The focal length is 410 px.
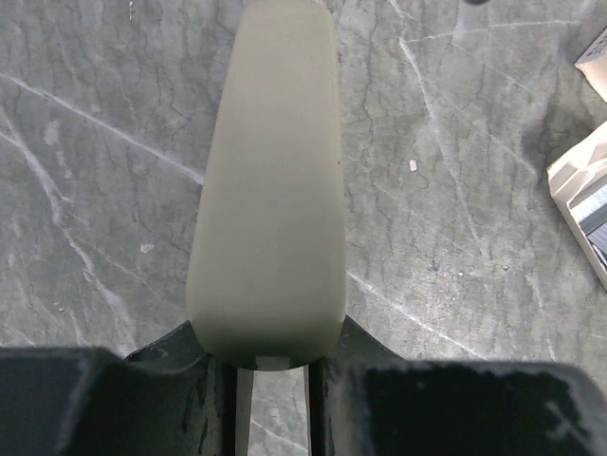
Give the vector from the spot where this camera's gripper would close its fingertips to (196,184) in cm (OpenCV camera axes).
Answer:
(-3.3, -3.5, 0.7)

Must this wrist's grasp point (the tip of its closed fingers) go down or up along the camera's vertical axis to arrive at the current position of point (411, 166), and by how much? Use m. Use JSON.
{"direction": "up", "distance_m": 0.042}

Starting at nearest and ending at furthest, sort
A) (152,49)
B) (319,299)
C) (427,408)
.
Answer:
(427,408)
(319,299)
(152,49)

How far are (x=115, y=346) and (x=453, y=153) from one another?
155 millimetres

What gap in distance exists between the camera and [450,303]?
16.8 cm

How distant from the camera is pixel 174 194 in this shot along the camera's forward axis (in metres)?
0.156

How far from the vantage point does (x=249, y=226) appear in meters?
0.076

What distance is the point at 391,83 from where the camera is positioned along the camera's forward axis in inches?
6.07

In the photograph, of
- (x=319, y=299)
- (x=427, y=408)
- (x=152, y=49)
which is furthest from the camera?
(x=152, y=49)

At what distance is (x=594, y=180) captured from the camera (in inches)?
6.20

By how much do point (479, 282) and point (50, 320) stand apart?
0.173m

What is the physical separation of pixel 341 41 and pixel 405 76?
0.089ft

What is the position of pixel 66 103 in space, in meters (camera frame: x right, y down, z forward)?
(-0.088, -0.046, 0.149)

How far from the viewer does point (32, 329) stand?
0.527ft

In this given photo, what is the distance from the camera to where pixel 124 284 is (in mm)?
160

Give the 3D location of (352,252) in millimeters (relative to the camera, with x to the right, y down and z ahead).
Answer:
(19, 10, 163)

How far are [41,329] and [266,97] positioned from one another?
0.448ft

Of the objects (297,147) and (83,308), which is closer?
(297,147)

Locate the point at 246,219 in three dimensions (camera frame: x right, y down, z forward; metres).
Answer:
(-0.011, -0.001, 0.077)

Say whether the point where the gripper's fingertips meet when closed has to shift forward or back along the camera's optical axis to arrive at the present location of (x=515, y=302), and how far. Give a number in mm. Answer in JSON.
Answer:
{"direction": "forward", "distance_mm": 20}

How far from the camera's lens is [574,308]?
0.560 ft

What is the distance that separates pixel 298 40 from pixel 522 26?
0.100 metres

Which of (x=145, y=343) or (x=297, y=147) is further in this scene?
(x=145, y=343)

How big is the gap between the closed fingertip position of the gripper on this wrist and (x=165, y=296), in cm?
4.9

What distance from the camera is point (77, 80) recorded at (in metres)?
0.148

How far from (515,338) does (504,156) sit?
0.249 ft

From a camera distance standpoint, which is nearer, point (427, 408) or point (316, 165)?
point (427, 408)
